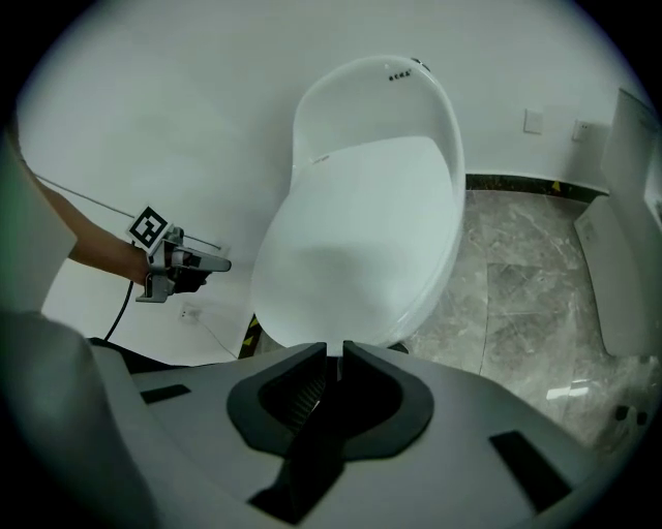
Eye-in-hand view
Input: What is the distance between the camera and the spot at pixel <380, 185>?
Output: 22.1 cm
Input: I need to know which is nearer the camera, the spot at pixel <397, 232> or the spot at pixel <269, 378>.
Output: The spot at pixel <269, 378>
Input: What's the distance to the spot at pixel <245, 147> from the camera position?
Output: 64.4 cm
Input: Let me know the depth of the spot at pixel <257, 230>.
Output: 76.8 cm
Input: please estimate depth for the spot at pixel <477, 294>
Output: 41.5 cm
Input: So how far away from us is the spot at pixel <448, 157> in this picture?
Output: 18.7 cm
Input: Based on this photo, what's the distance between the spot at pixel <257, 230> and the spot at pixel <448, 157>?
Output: 82.4 cm
